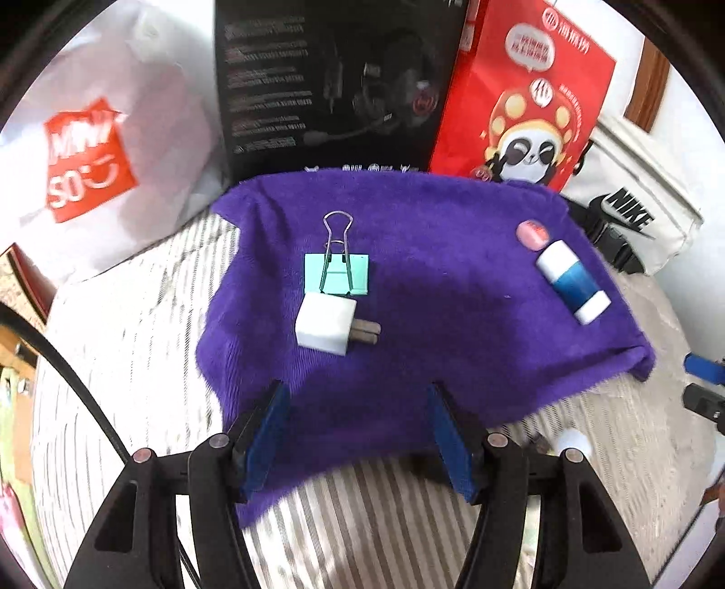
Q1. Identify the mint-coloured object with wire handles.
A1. A binder clip.

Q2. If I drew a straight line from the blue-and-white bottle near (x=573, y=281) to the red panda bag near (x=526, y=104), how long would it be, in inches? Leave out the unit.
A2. 7.5

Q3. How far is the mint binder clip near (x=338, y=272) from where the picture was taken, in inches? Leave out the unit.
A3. 7.0

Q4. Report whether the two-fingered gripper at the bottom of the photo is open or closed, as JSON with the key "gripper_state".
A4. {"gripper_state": "open"}

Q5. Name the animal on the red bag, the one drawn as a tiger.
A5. It's a panda, not a tiger.

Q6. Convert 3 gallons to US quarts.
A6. 3 US gallons is equal to 12 US quarts.

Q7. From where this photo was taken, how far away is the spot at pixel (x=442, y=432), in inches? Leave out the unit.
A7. 3.7

